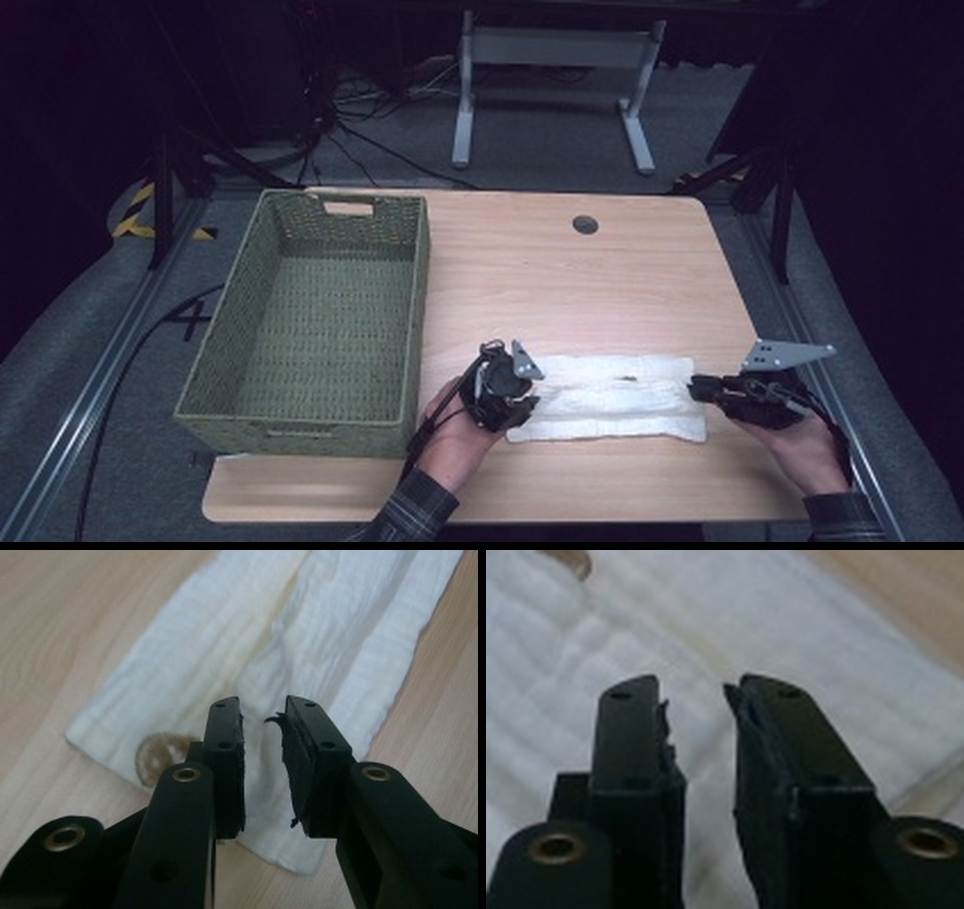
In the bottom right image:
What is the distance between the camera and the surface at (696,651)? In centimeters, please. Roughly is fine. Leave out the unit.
17
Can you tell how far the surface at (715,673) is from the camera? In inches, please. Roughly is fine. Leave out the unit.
7
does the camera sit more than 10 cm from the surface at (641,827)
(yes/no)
no
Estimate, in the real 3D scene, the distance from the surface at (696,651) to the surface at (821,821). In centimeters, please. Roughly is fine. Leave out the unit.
10
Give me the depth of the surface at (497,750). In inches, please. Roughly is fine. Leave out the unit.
6
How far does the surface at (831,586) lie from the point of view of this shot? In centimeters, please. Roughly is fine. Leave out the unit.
18
